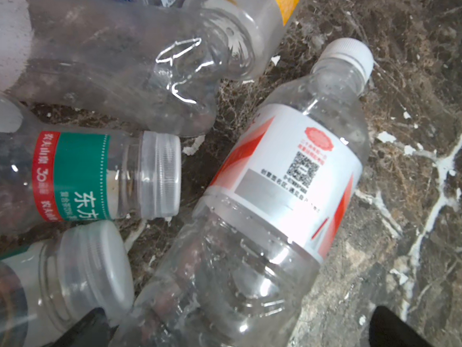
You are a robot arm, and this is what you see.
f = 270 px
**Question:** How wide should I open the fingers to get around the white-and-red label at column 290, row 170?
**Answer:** About 57 mm

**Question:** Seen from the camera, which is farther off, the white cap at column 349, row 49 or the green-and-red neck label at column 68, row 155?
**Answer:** The white cap

